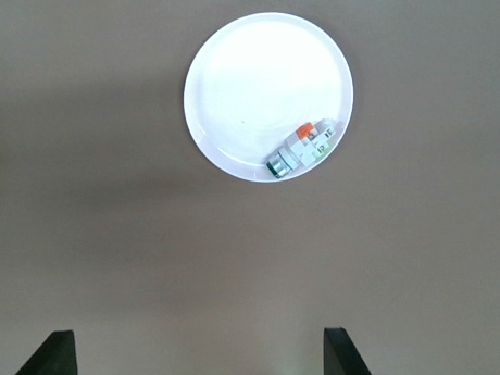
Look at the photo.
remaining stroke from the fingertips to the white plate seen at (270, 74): 317 mm
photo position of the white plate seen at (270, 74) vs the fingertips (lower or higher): Higher
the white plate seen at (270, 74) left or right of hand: Right
